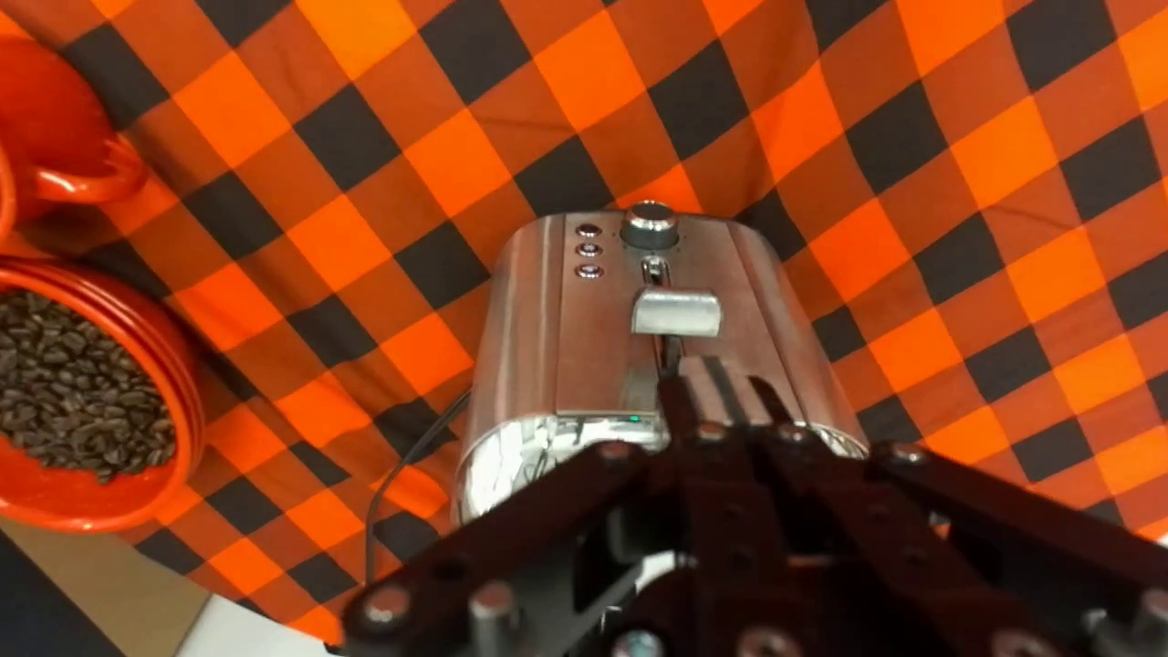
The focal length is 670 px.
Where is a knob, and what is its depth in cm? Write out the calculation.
Pixel: (651, 222)
Endpoints: (621, 225), (676, 225)
Span in pixels = 676 − 621 = 55 px
Physical span ≈ 2.5 cm
Distance from the camera = focal length × physical span ÷ span in pixels = 670 × 2.5 ÷ 55 = 30.5 cm
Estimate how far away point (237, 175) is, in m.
0.348
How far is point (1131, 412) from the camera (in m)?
0.411
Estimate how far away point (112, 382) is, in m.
0.362
